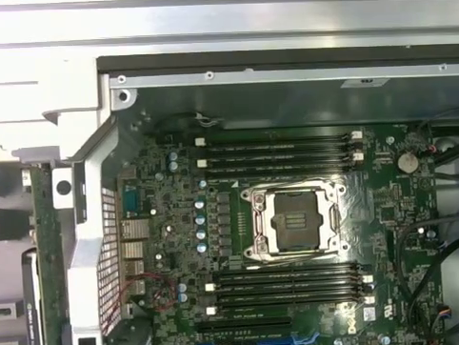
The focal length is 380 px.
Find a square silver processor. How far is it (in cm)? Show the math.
Position in the image: (295, 214)
Edges: (254, 222), (340, 218)
Apparent span = sqrt((340 - 254)^2 + (222 - 218)^2) = 86 px
True span: about 8.3 cm
Depth = focal length * true span / apparent span = 380 * 8.3 / 86 = 36.7 cm
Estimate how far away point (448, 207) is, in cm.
37.7
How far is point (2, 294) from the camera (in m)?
0.365
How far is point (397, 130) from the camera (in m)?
0.368
